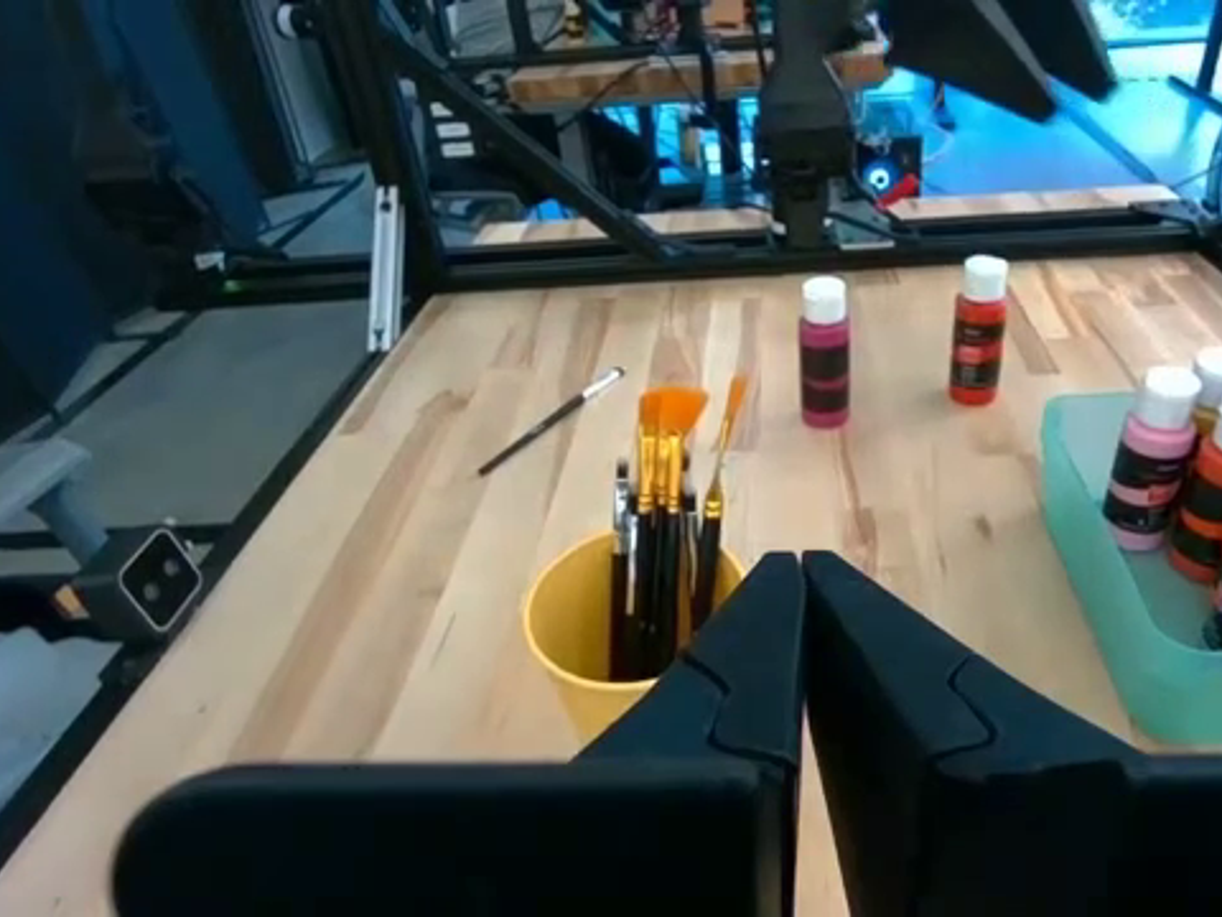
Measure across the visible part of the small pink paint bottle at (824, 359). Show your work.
True size ≈ 10.0 cm
Endpoints: (824, 276), (824, 426)
Size in pixels = 426 - 276 = 150 px
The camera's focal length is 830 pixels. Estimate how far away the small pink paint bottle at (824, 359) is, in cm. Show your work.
Depth = focal length * true size / size in pixels = 830 * 10.0 / 150 = 55.3 cm
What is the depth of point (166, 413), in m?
2.291
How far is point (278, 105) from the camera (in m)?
3.442
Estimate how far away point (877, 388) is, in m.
0.599
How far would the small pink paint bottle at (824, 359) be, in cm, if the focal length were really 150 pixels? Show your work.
Depth = focal length * true size / size in pixels = 150 * 10.0 / 150 = 10.0 cm
